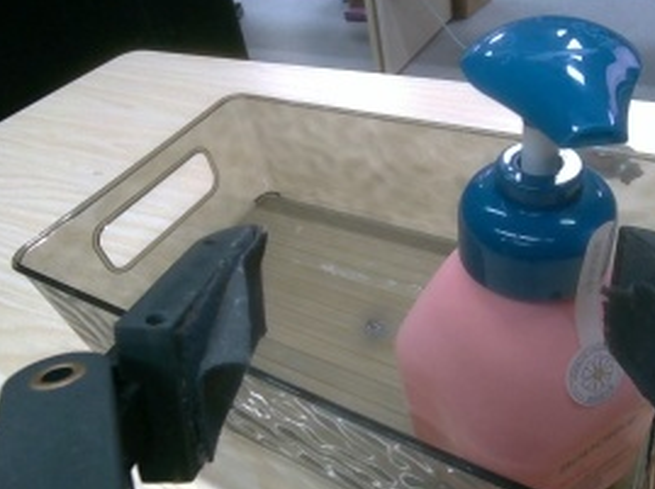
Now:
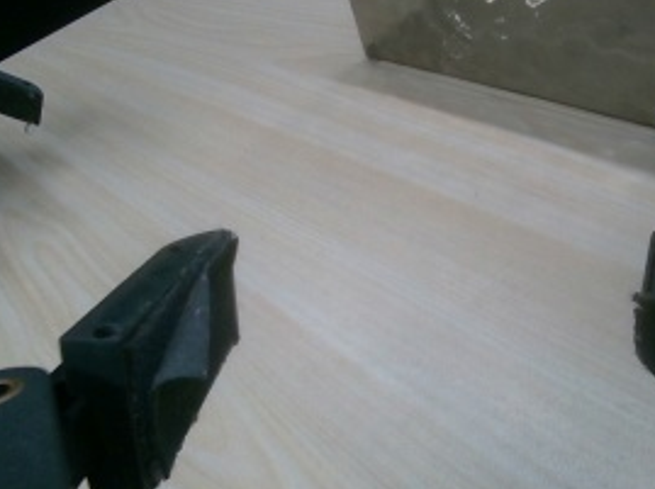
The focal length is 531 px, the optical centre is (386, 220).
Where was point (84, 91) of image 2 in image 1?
out of view
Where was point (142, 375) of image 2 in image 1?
on the gripper
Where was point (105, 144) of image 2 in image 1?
out of view
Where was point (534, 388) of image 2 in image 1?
out of view
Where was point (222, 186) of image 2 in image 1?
out of view
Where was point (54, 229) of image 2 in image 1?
out of view
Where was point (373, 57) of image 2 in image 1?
hidden
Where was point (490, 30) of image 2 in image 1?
hidden
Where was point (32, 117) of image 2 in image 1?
out of view
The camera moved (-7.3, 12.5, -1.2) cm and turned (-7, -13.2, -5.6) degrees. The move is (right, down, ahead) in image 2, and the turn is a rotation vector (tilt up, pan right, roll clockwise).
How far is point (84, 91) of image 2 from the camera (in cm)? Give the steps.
Same point in image 1: out of view, so can't triangulate
Estimated depth ≈ 38.8 cm
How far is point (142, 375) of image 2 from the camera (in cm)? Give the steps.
Same point in image 1: it moves with the camera, so can't triangulate
Estimated depth ≈ 6.6 cm
